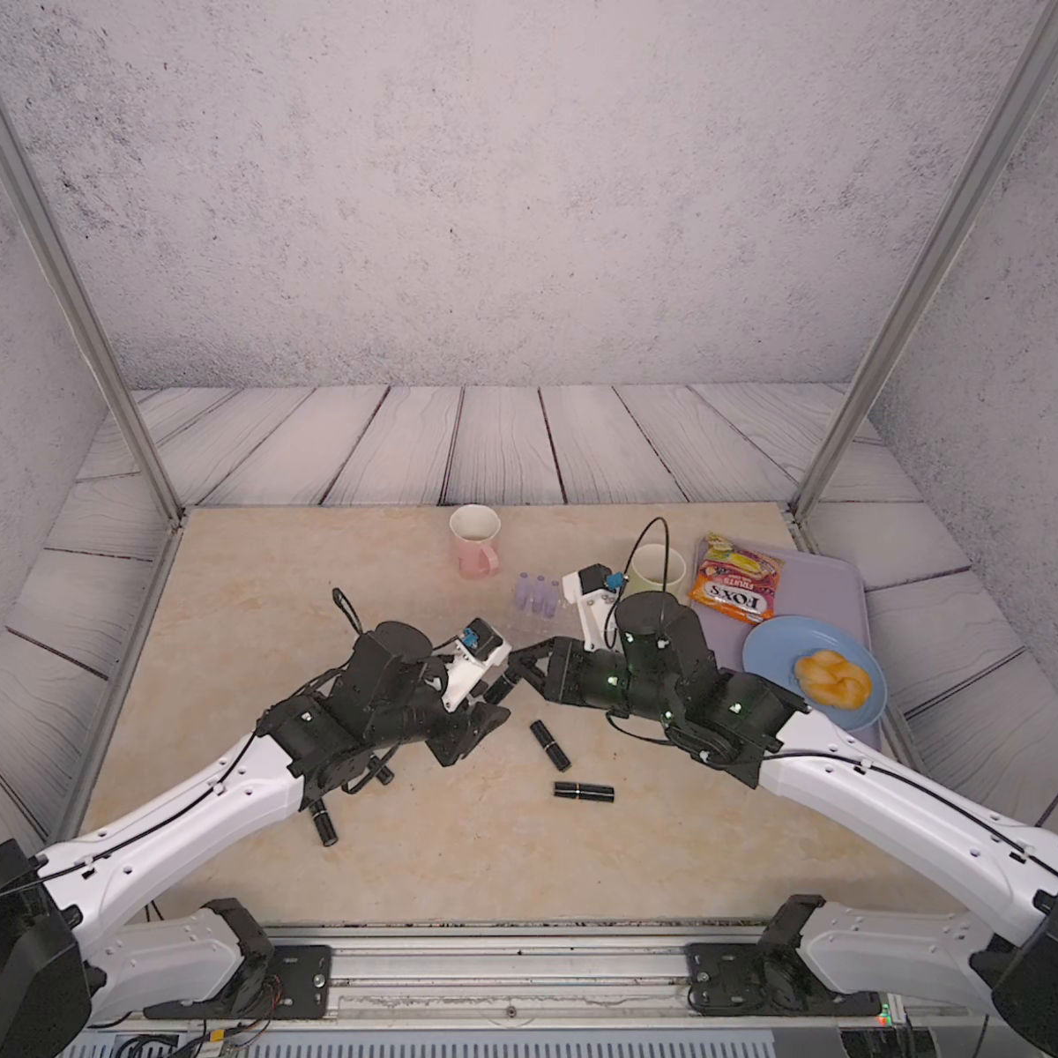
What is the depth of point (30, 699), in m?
0.859
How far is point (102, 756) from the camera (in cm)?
93.9
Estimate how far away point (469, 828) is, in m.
0.862
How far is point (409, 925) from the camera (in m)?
0.814
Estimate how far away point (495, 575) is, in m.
1.059
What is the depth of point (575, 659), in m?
0.657
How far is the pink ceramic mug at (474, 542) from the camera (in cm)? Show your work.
Endpoints: (474, 503), (474, 581)
Actual size ≈ 12.7 cm
Apparent size = 581 - 503 = 78 px
Focal length ≈ 670 px
Depth = focal length × actual size / apparent size = 670 × 12.7 / 78 = 109.1 cm
